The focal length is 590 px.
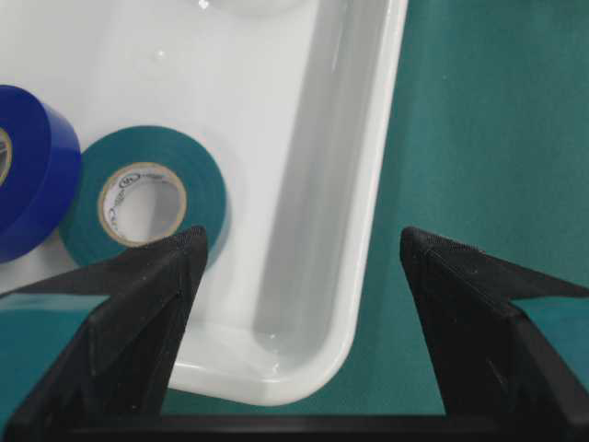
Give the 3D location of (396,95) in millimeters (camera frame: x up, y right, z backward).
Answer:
(59, 54, -281)

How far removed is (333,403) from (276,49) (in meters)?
0.167

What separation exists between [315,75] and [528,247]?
126mm

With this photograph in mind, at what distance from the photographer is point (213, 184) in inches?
9.70

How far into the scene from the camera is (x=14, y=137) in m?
0.232

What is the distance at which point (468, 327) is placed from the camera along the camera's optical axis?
0.113 meters

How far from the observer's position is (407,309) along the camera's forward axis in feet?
0.828

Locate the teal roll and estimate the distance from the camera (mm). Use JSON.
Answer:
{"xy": [152, 197], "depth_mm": 262}

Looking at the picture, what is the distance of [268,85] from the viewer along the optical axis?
0.281 metres

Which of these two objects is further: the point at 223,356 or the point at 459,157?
the point at 459,157

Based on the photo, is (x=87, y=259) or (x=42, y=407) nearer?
(x=42, y=407)

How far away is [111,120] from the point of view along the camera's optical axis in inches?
10.89

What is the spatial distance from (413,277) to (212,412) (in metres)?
0.127

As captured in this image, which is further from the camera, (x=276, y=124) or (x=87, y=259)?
(x=276, y=124)

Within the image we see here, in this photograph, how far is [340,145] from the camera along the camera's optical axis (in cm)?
25.9

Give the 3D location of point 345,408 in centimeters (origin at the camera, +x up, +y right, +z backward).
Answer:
(-7.9, 2.5, -24.1)

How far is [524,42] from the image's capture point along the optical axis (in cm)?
29.0

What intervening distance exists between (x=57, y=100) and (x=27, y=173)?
2.65 inches
